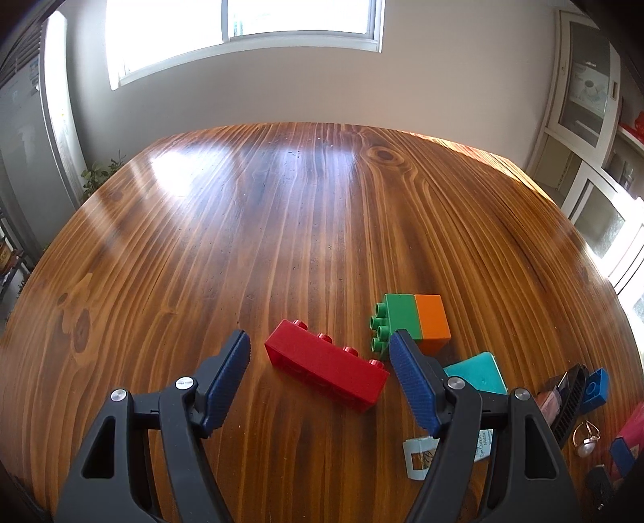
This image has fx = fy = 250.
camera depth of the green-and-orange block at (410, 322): 0.131 metres
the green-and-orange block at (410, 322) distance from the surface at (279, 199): 0.196 metres
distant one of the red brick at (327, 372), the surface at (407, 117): the surface at (407, 117)
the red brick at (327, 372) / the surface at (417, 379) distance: 0.046 metres
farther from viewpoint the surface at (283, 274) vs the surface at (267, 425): the surface at (283, 274)
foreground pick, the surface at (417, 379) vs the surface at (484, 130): the surface at (417, 379)
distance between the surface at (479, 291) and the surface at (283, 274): 0.171 metres
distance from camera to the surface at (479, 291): 0.185 metres
